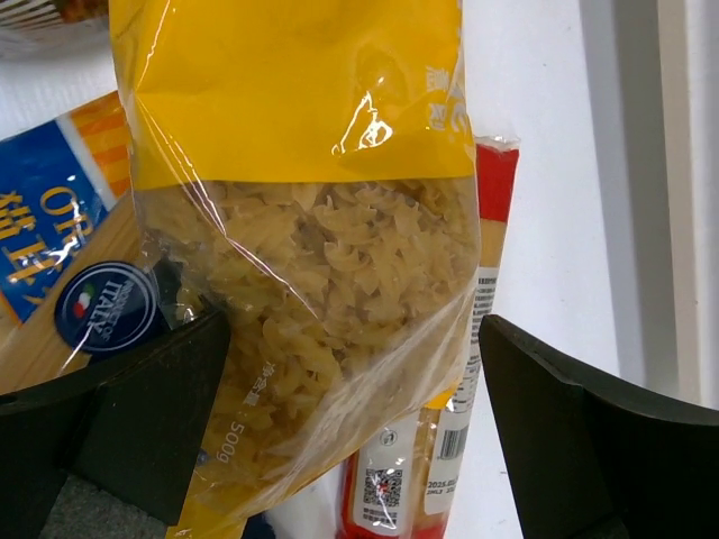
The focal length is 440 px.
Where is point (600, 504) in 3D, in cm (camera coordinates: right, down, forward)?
(3.8, 3.9, 7.2)

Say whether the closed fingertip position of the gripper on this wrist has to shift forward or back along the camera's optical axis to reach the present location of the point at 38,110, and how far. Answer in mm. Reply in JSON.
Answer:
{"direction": "forward", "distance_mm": 40}

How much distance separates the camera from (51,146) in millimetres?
168

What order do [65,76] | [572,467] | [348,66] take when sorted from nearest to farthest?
[572,467] → [348,66] → [65,76]

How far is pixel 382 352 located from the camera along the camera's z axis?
15.0 cm

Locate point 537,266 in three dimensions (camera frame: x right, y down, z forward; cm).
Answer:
(12.5, 0.0, 32.6)

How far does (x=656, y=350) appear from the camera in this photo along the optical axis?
15.91 inches

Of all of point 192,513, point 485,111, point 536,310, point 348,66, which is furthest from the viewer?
point 536,310

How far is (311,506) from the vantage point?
0.920ft

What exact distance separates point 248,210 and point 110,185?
7.8cm

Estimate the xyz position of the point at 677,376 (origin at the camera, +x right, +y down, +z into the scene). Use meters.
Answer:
(0.242, 0.087, 0.343)

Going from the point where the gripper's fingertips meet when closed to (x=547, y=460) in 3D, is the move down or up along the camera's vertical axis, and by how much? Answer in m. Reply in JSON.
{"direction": "down", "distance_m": 0.022}

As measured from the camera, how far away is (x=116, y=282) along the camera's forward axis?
155mm

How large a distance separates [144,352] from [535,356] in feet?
0.30

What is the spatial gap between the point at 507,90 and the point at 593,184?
0.354ft

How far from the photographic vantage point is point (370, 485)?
0.27 meters

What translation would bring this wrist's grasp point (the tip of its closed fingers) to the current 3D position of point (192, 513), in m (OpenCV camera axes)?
(-0.056, 0.067, 0.003)

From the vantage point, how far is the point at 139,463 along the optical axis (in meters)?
0.09

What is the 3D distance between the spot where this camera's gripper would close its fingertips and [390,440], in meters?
0.15

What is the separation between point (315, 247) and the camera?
13.8 cm

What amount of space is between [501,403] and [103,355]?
134 millimetres

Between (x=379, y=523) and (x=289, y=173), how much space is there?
23.2 centimetres

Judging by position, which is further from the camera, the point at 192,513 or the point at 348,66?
the point at 192,513

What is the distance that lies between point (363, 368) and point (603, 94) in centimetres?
29.3

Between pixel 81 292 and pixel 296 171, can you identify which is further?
pixel 81 292

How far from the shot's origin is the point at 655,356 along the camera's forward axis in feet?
1.33

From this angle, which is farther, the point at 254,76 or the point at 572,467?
the point at 254,76
